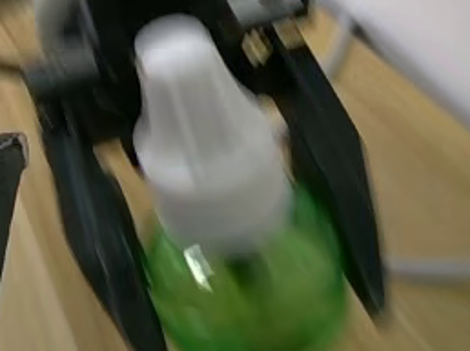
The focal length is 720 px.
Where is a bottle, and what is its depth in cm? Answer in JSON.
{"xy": [243, 268], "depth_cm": 14.8}
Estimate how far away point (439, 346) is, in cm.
32.1
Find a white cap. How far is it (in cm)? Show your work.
Pixel: (206, 142)
Edges: (139, 156), (265, 114)
Apparent size = √((265 − 139)² + (156 − 114)²) = 133 px
True size ≈ 2.7 cm
Distance from the camera = focal length × true size ÷ apparent size = 720 × 2.7 ÷ 133 = 14.6 cm
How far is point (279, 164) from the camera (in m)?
0.147
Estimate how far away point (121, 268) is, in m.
0.161
